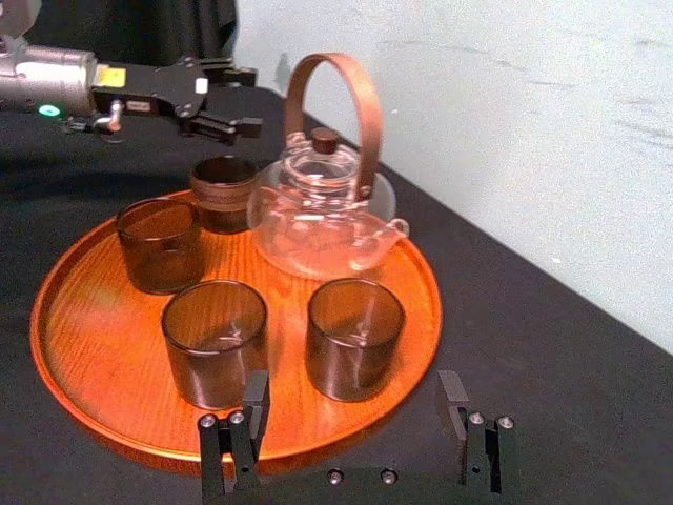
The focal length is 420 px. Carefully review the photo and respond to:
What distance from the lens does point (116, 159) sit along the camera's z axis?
552 millimetres

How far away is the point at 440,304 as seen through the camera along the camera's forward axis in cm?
35.3

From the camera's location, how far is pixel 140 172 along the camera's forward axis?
20.94 inches

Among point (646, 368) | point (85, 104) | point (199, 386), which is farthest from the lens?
point (85, 104)

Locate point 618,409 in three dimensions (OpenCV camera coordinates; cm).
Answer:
(20.7, 11.2, 30.4)

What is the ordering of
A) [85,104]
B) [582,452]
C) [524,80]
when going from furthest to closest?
1. [524,80]
2. [85,104]
3. [582,452]

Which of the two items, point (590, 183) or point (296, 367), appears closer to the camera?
point (296, 367)

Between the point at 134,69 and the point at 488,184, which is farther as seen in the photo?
the point at 488,184

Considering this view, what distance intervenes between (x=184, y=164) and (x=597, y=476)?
0.549 meters

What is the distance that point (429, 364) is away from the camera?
1.040ft

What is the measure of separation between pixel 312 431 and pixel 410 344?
10.9 cm

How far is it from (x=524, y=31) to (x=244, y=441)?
1.451 feet

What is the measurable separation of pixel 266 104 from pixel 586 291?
0.639 meters

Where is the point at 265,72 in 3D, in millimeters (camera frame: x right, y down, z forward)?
(-159, -405, 892)

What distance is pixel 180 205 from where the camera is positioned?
14.63 inches

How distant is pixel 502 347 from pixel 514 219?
0.179 m

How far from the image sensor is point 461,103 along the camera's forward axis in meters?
0.487

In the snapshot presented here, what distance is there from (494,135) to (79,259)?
441mm

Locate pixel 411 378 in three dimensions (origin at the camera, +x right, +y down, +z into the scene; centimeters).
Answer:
(5.3, 8.7, 30.0)

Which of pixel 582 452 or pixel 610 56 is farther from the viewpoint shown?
pixel 610 56

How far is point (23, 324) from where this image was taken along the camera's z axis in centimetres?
31.7

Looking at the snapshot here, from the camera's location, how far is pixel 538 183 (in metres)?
0.429

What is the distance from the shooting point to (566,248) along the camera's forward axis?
0.420 m
